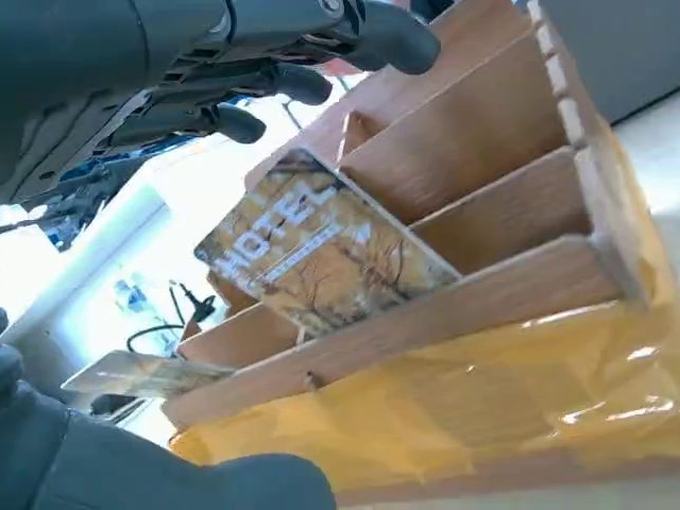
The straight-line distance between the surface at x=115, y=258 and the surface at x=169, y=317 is 17 centimetres.
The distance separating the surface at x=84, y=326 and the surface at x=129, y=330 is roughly 17 centimetres.
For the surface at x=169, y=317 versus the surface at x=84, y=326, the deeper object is the surface at x=84, y=326.
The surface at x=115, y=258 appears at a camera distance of 93 centimetres.
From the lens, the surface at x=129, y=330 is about 103 centimetres away.
